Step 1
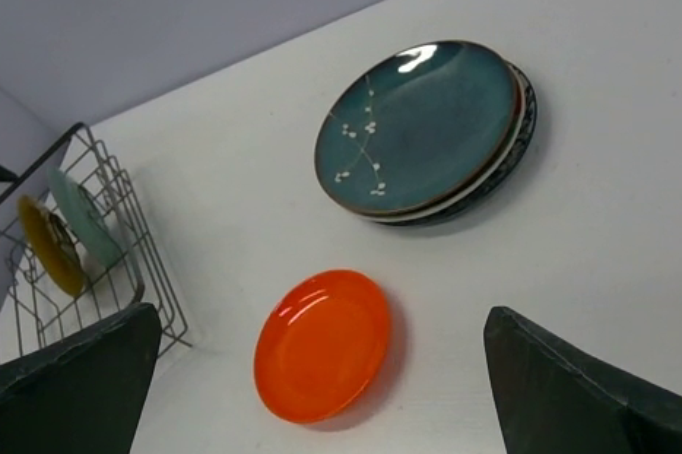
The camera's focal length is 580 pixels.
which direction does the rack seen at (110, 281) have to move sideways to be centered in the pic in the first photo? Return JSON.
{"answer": "right"}
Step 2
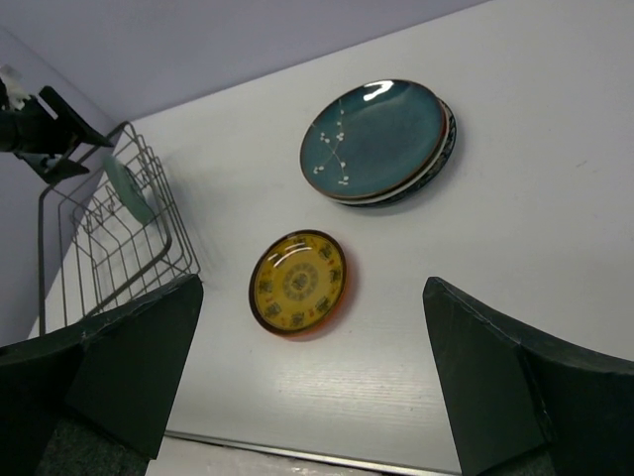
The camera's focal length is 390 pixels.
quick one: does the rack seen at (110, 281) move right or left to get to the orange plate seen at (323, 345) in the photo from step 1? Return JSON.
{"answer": "right"}
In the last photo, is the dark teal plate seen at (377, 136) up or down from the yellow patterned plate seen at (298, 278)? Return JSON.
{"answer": "up"}
